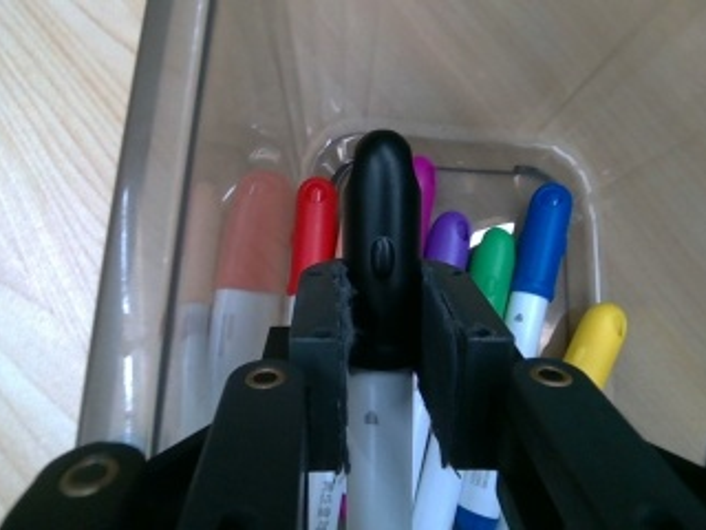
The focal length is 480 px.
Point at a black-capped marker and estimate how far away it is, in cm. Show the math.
Pixel: (382, 221)
Edges: (382, 131), (382, 369)
Size in pixels = 369 - 131 = 238 px
Real size ≈ 5.3 cm
Distance = focal length · real size / size in pixels = 480 · 5.3 / 238 = 10.7 cm
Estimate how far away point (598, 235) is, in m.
0.20
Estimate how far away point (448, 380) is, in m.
0.08
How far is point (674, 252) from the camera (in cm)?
20.6
